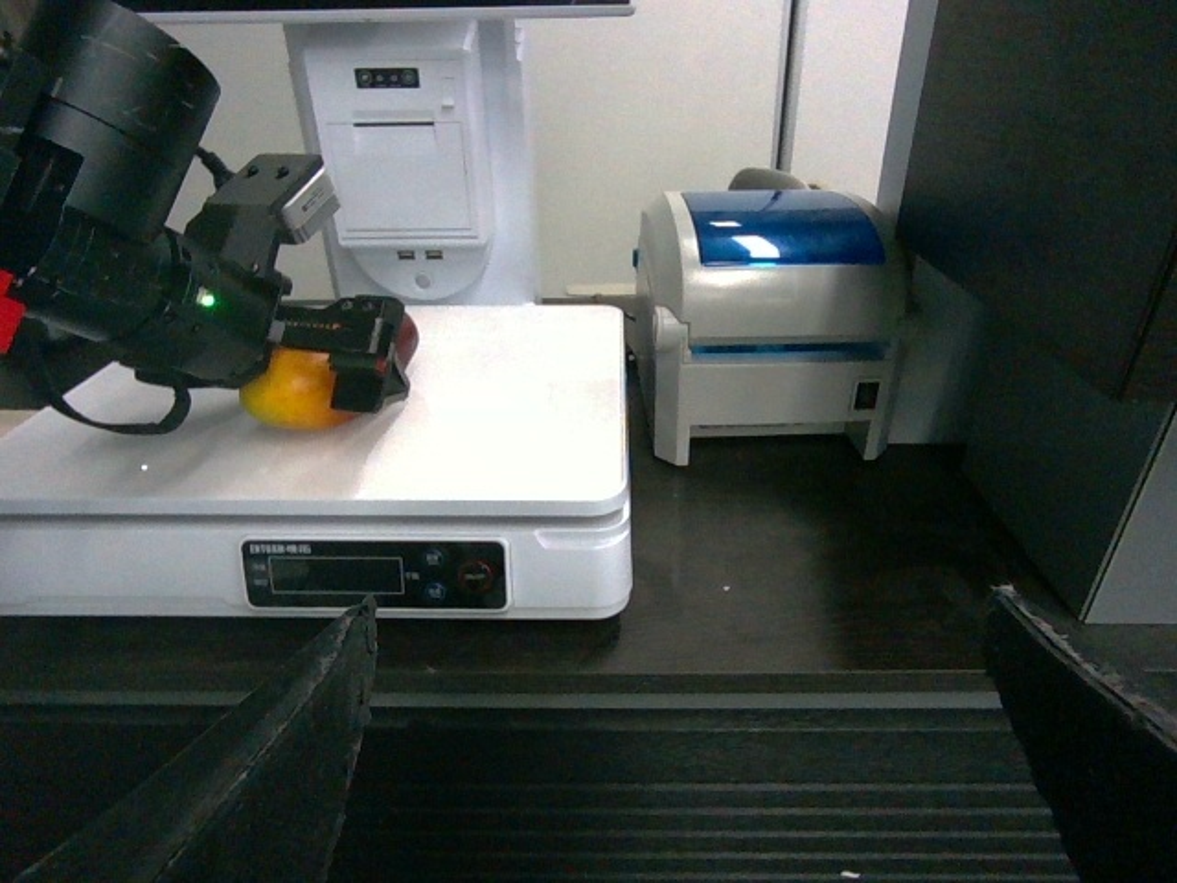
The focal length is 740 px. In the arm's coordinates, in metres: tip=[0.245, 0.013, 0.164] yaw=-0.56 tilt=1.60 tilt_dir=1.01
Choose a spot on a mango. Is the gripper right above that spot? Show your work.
Mango: at (293, 392)
Going straight down, the gripper lands: below the image
Gap right in the image ≈ -0.172 m
Gap up in the image ≈ 0.271 m
Image right, in the arm's axes = (cos(yaw), sin(yaw)) = (cos(-0.56), sin(-0.56)) = (0.847, -0.531)
Image up, in the arm's axes = (-sin(yaw), cos(yaw)) = (0.531, 0.847)
Move = gap right × image right + gap up × image up = -0.172 × (0.847, -0.531) + 0.271 × (0.531, 0.847) = (-0.002, 0.321) m
Target = tip + move = (0.245, 0.013) + (-0.002, 0.321) = (0.243, 0.334) m
Distance to move = √((-0.002)² + 0.321²) = 0.321 m
Lined up (within 0.02 m)? 0.321 ≥ 0.02, so no
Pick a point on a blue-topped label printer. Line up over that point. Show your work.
Blue-topped label printer: at (773, 313)
Going straight down, the gripper lands: below the image
Gap right in the image ≈ 0.100 m
Gap up in the image ≈ 0.407 m
Image right, in the arm's axes = (cos(yaw), sin(yaw)) = (cos(-0.56), sin(-0.56)) = (0.847, -0.531)
Image up, in the arm's axes = (-sin(yaw), cos(yaw)) = (0.531, 0.847)
Move = gap right × image right + gap up × image up = 0.100 × (0.847, -0.531) + 0.407 × (0.531, 0.847) = (0.301, 0.292) m
Target = tip + move = (0.245, 0.013) + (0.301, 0.292) = (0.546, 0.305) m
Distance to move = √(0.301² + 0.292²) = 0.419 m
Lined up before moving (within 0.02 m)? 0.419 ≥ 0.02, so no
